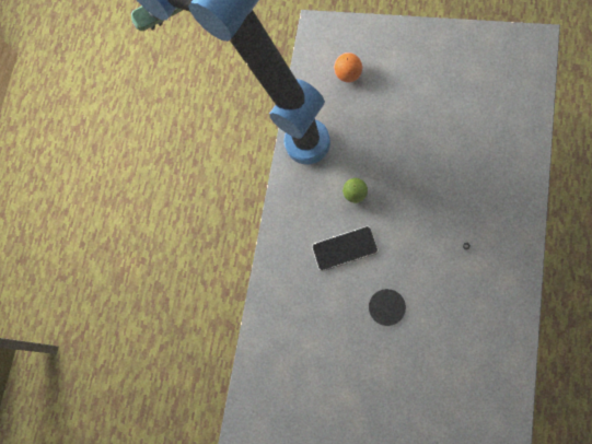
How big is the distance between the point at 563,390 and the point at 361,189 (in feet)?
3.44

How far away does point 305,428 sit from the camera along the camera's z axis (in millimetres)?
1224

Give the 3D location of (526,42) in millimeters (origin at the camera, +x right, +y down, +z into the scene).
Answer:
(617, -479, 1437)

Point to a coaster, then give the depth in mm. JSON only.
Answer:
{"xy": [386, 307], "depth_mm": 1276}

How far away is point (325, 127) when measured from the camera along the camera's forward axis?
1418 mm

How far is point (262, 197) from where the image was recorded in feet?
6.91

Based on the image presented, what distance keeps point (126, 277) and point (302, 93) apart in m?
1.21

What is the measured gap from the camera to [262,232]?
1392 mm

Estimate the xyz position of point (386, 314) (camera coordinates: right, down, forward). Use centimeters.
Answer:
(22.0, 22.3, 127.1)

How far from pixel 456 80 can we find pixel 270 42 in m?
0.58

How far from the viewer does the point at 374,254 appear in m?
1.32

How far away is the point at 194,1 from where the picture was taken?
988 millimetres

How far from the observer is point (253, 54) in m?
1.09

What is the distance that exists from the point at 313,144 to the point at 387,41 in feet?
1.26

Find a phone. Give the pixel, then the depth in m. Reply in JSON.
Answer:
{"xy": [345, 248], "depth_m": 1.334}

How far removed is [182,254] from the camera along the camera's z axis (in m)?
2.08
